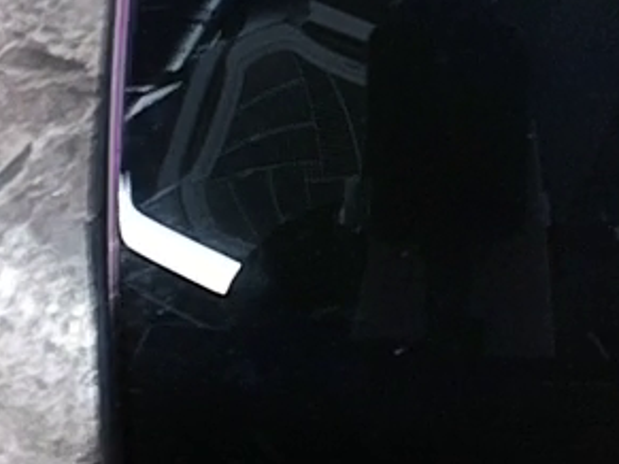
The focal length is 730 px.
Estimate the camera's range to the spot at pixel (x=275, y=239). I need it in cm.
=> about 8.2 centimetres
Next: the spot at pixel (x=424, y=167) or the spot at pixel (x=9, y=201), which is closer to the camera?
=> the spot at pixel (x=424, y=167)
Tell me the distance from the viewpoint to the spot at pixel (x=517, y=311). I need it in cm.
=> about 7.9 centimetres
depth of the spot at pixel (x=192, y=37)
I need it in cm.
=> about 7.9 centimetres
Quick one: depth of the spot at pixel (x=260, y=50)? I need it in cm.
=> about 7.8 centimetres
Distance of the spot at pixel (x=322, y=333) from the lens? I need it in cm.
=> about 8.3 centimetres
